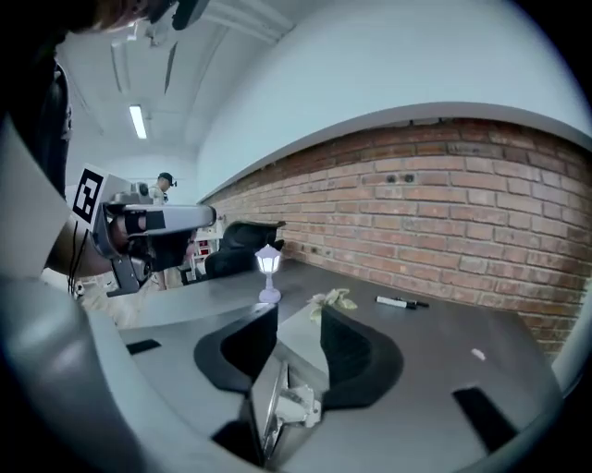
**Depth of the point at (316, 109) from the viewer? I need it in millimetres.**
approx. 510 millimetres

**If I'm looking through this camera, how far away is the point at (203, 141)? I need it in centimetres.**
approx. 251.2 centimetres

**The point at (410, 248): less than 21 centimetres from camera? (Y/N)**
N

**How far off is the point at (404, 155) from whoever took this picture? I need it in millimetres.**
approx. 415 millimetres

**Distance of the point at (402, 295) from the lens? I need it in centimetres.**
approx. 43.1 centimetres

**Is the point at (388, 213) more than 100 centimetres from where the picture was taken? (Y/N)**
N

